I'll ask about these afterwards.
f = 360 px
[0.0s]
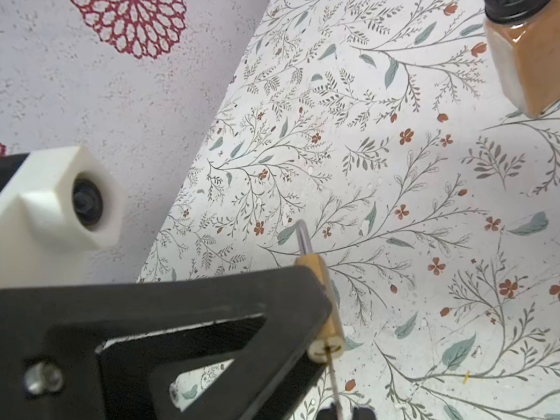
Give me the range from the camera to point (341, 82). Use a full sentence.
The distance from the camera to point (341, 82) comes out to 46.0 centimeters.
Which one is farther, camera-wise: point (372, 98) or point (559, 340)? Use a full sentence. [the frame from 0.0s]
Between point (372, 98) and point (559, 340), the object deeper in the scene is point (372, 98).
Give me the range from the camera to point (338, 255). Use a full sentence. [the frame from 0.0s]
The distance from the camera to point (338, 255) comes out to 35.6 centimeters.
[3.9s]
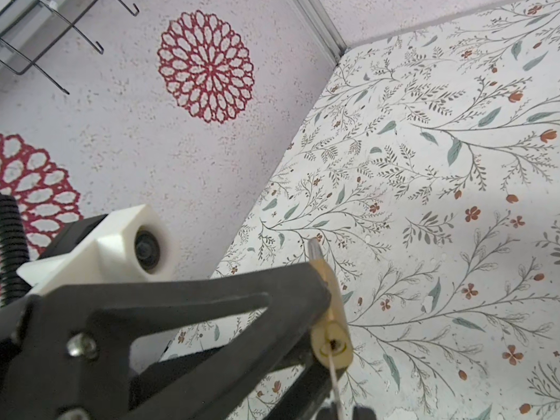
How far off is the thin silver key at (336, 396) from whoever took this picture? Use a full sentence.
The z-distance from the camera to the thin silver key at (336, 396) is 9.5 centimeters.
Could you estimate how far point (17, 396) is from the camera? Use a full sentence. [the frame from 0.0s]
The picture puts point (17, 396) at a depth of 8.3 centimeters.
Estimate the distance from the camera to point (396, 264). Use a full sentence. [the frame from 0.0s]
The depth at point (396, 264) is 30.7 centimeters.
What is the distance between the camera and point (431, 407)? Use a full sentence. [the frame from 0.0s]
Point (431, 407) lies at roughly 24.3 centimeters from the camera.
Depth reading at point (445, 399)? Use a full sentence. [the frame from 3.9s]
The depth of point (445, 399) is 26.6 centimeters.
